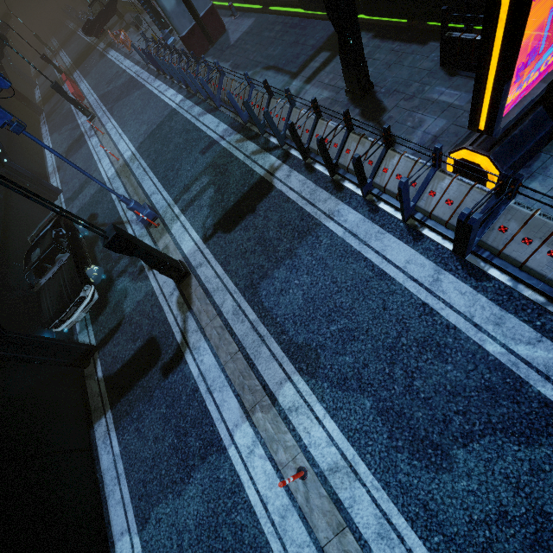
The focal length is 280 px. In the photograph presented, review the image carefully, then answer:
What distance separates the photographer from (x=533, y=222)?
14.3ft

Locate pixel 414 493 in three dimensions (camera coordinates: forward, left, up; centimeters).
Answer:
(430, -214, -338)

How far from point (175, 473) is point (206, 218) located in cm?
703

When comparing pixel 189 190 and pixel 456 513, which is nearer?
pixel 456 513

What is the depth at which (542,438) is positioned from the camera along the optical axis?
154 inches

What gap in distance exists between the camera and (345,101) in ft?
27.3

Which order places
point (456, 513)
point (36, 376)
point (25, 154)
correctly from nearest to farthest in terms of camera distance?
point (456, 513), point (36, 376), point (25, 154)

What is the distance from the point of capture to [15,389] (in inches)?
284

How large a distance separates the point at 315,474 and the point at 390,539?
1.35 m

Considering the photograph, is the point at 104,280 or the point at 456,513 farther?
the point at 104,280

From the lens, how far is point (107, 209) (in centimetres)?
1267

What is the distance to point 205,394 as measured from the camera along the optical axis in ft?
21.8

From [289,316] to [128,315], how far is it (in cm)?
582

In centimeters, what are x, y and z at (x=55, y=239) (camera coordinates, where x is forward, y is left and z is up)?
(989, 790, 131)

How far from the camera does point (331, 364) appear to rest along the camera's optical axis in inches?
221

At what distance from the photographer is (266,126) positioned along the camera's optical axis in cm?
933

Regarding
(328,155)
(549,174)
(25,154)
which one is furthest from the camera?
(25,154)

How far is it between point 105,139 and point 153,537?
18.5 m

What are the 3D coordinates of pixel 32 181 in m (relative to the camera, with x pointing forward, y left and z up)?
(15.04, 13.28, 5.19)

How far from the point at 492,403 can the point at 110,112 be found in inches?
904

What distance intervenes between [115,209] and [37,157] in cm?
1310

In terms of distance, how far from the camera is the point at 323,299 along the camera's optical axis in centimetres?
621

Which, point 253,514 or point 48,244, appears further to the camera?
point 48,244
